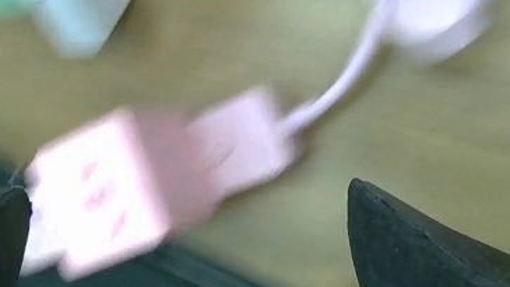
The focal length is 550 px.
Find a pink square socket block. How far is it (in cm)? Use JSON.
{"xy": [116, 185], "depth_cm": 25.1}
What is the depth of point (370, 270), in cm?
13.1
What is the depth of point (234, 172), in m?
0.29
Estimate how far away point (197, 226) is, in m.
0.33
